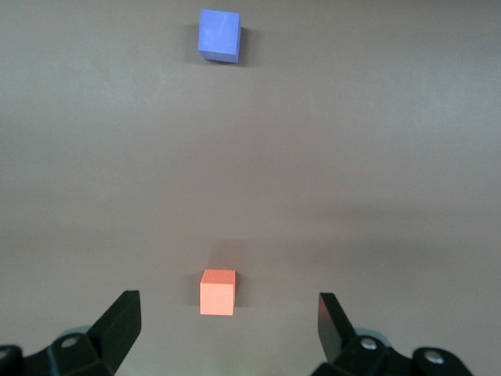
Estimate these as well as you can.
### For a two-finger grasp, how wide is the orange block at x=218, y=282 in centimeters? Reply in plain English.
Measured across, the orange block at x=218, y=282 comes to 6.0 centimeters.

### Which is the more distant of the blue block at x=220, y=27 and the orange block at x=218, y=282? Reply in plain English.
Between the blue block at x=220, y=27 and the orange block at x=218, y=282, the more distant from the lens is the orange block.

